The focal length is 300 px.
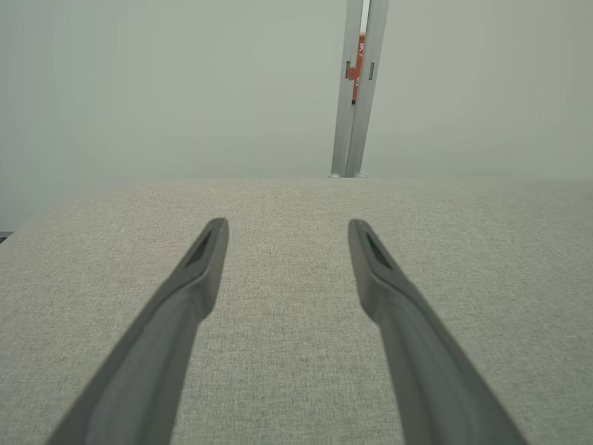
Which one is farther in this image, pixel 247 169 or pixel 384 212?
pixel 247 169

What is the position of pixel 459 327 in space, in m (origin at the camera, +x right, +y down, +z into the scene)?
(0.122, 0.078, 0.232)

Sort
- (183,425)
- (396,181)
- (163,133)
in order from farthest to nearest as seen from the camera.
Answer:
(163,133), (396,181), (183,425)

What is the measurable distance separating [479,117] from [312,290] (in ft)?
2.33

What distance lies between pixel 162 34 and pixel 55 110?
0.31m

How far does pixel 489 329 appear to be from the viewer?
0.23m

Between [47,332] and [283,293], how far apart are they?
18.3cm

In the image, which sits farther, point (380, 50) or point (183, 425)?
point (380, 50)

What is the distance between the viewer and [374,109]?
699 mm

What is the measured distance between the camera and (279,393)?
0.618 ft

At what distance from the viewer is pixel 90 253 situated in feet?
0.95

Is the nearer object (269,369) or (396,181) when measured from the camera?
(269,369)

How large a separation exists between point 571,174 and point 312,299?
97.8 centimetres

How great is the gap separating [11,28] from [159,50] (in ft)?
0.99

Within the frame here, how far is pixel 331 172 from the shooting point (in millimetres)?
780

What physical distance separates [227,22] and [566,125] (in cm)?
85.5

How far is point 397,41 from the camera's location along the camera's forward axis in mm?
622

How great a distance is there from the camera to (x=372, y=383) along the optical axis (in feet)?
0.64

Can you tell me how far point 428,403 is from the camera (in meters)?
0.06

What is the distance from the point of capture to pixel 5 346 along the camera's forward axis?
0.20 m

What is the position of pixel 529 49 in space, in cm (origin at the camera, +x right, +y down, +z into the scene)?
(51.2, -38.0, 65.3)

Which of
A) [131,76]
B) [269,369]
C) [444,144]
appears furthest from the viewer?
[444,144]

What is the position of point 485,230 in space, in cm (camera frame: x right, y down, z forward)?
(20.7, 0.8, 33.9)
